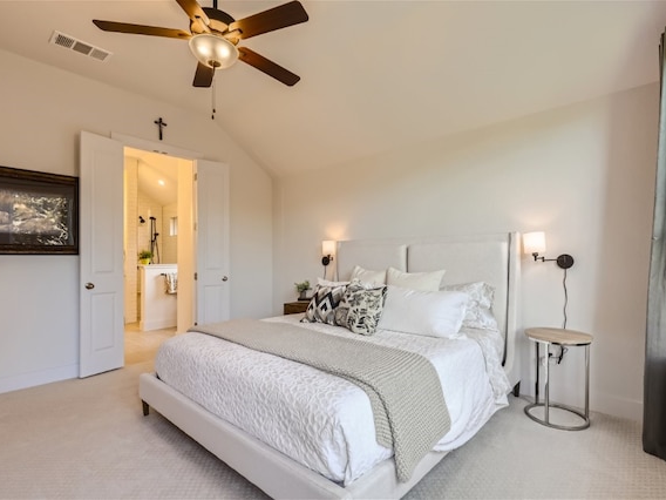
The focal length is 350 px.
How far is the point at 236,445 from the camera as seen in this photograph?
1.76 meters

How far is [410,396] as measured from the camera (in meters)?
1.65

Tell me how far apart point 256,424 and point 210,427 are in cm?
39

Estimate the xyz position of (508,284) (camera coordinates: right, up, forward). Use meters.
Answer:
(1.50, -0.30, 2.90)

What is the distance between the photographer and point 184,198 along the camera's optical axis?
527cm

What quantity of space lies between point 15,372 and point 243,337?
2.59m

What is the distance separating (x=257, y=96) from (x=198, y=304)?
2.63 meters

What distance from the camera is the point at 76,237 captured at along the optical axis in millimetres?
3656

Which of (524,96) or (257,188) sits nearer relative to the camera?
(524,96)

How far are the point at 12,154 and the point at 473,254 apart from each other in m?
4.38

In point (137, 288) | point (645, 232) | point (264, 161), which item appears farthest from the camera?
point (137, 288)

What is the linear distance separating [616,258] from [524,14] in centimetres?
188

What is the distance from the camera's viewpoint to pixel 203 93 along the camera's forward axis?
409cm

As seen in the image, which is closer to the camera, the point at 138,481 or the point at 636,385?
the point at 138,481

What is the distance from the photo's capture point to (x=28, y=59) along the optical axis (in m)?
3.46

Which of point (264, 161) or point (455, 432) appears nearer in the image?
point (455, 432)

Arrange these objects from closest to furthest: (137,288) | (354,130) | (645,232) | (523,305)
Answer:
(645,232) < (523,305) < (354,130) < (137,288)

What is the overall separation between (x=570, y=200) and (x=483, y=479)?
2163 millimetres

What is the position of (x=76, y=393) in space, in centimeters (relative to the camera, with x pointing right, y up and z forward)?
(-229, -129, 319)

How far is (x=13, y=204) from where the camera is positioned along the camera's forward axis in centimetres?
333

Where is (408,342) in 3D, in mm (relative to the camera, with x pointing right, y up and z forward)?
(514, -623, 2325)

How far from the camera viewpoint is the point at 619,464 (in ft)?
6.42

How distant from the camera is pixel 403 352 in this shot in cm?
197
